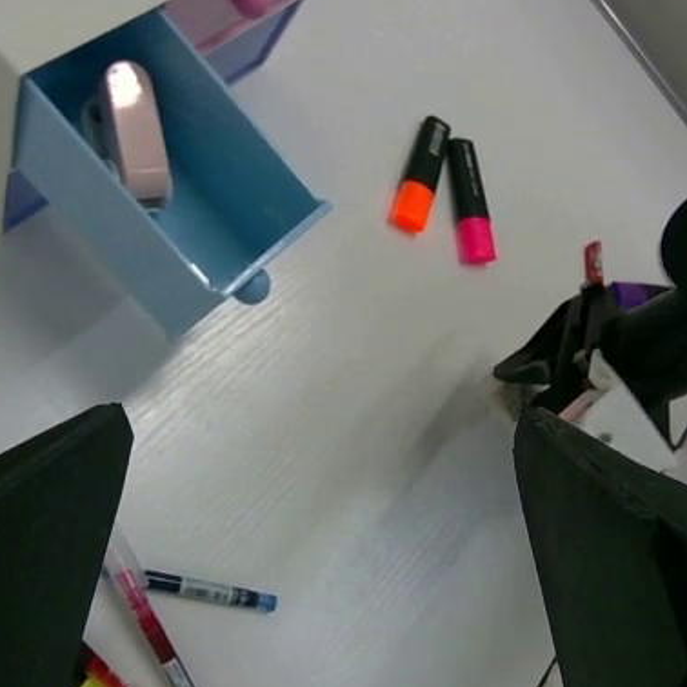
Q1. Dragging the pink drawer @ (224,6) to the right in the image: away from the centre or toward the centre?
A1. toward the centre

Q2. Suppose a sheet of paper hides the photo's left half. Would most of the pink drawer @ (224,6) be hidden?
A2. yes

